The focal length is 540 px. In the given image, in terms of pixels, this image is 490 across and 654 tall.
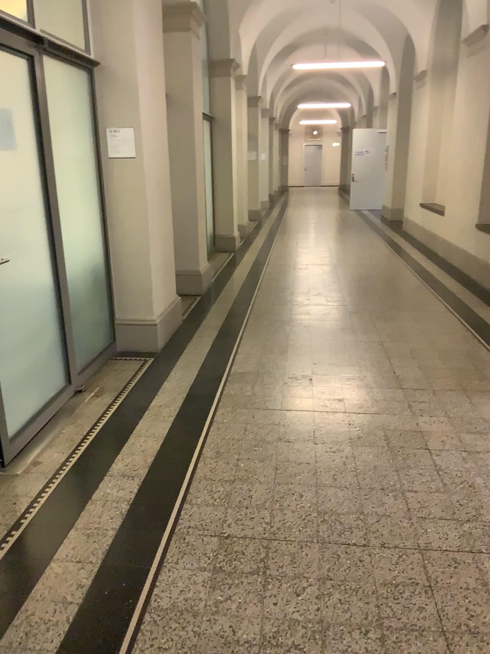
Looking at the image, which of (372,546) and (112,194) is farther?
(112,194)

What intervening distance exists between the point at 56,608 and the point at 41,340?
1658 mm

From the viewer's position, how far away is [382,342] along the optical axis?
14.9 ft

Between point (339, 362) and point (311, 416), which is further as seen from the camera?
point (339, 362)

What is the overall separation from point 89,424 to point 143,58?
8.68 ft

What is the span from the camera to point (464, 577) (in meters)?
2.02

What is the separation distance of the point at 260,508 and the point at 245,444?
0.59 metres

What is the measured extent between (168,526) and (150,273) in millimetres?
2466

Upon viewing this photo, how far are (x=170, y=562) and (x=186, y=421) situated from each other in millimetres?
1208

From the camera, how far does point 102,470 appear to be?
2740mm

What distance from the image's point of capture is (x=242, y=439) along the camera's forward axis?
3043mm

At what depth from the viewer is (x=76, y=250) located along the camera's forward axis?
3.79 metres

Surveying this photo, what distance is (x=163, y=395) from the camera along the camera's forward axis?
3.62 meters

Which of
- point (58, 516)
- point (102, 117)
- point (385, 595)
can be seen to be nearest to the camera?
point (385, 595)

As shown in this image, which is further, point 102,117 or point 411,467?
point 102,117

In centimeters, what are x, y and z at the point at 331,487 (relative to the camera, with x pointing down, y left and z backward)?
(80, -42, -257)

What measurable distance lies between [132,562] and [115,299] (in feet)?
8.93

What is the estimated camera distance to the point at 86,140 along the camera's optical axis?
3990 millimetres

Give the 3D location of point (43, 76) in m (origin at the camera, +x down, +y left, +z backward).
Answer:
(-1.38, 1.14, -3.08)

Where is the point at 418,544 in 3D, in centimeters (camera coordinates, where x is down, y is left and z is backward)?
(90, -70, -218)

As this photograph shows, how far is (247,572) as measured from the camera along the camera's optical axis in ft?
6.72

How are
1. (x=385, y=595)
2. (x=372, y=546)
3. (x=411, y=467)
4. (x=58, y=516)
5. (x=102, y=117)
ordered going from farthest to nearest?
(x=102, y=117) → (x=411, y=467) → (x=58, y=516) → (x=372, y=546) → (x=385, y=595)

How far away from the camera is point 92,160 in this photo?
13.6ft
